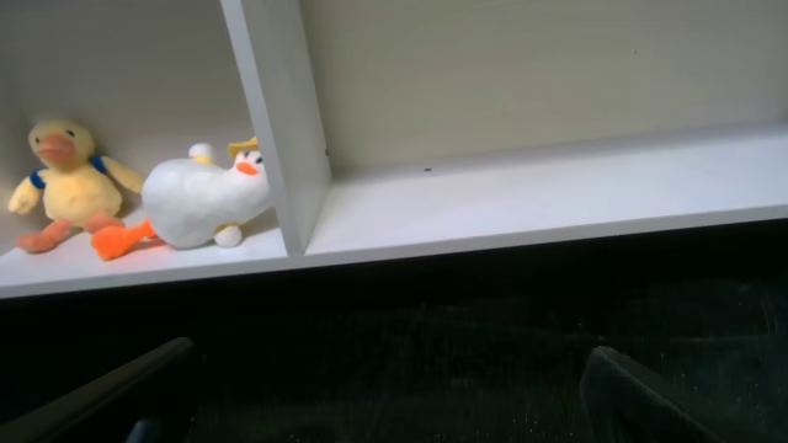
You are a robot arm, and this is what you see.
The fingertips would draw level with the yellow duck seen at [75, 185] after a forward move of 28.6 cm.
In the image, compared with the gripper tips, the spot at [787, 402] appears lower.
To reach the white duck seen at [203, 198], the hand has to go left.
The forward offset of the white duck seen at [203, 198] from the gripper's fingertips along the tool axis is 22.5 cm.
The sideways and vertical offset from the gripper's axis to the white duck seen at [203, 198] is 15.9 cm to the left and 6.4 cm down.
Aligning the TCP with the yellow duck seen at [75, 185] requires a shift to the left.
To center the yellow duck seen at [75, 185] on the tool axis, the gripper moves 31.6 cm to the left and 7.8 cm down.
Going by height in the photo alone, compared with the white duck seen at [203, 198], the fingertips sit lower.
